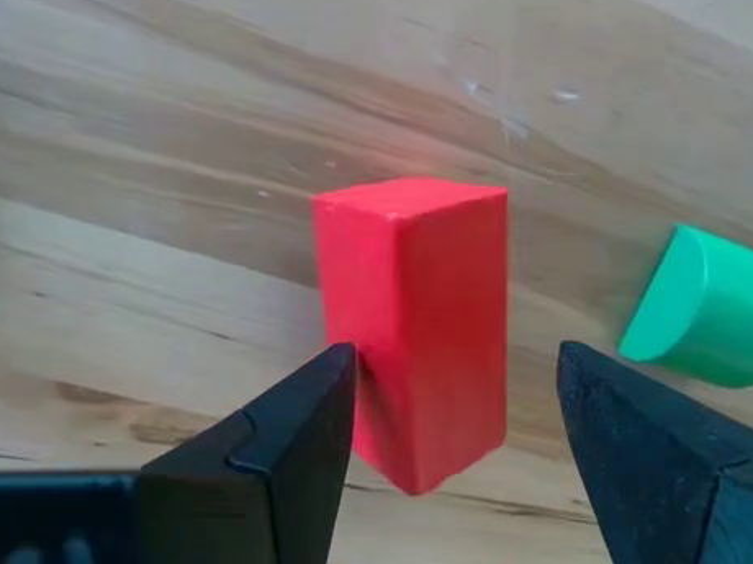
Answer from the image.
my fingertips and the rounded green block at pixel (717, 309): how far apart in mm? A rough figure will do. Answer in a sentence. The gap between the jaw tips and the rounded green block at pixel (717, 309) is about 66 mm.
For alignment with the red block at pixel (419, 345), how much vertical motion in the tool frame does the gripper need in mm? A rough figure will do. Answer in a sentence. The TCP, moving up or down in the tool frame to center on the red block at pixel (419, 345), needs to go 6 mm up.
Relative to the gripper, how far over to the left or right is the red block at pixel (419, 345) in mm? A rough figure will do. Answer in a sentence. The left/right displacement of the red block at pixel (419, 345) relative to the tool tip is 9 mm to the left.
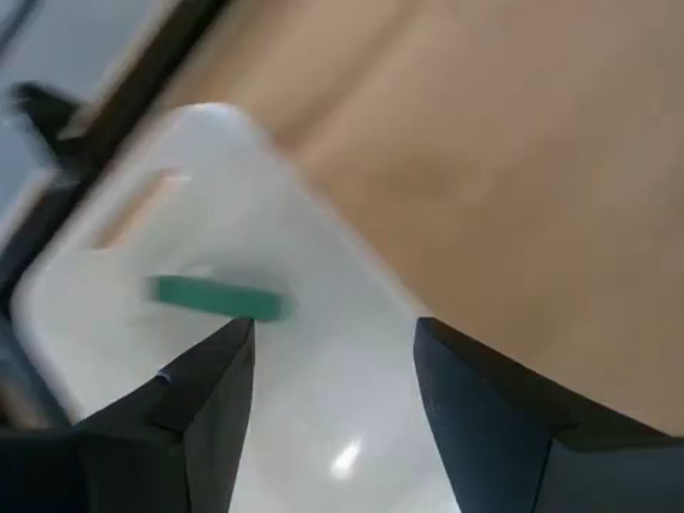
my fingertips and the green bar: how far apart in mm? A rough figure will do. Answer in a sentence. The gap between the jaw tips and the green bar is about 145 mm.
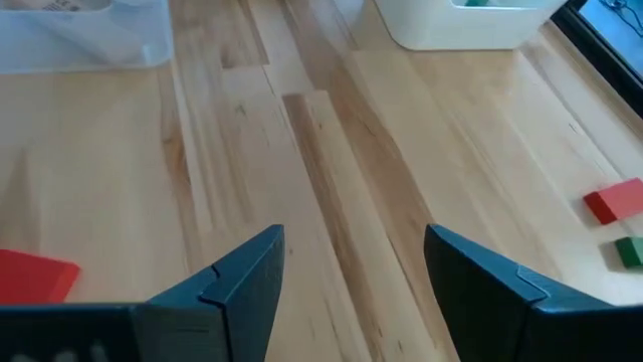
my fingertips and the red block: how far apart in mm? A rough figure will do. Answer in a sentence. The gap between the jaw tips and the red block is about 313 mm.
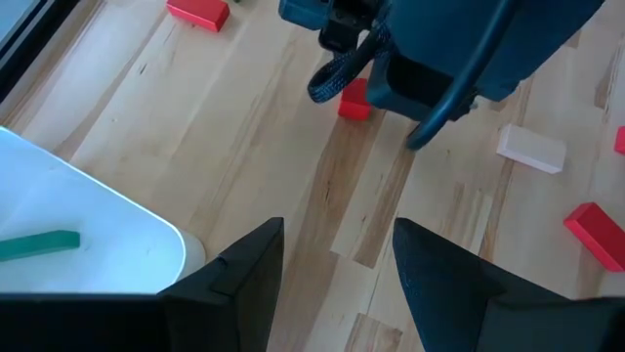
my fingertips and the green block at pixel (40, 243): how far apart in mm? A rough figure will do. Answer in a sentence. The gap between the jaw tips and the green block at pixel (40, 243) is about 292 mm.
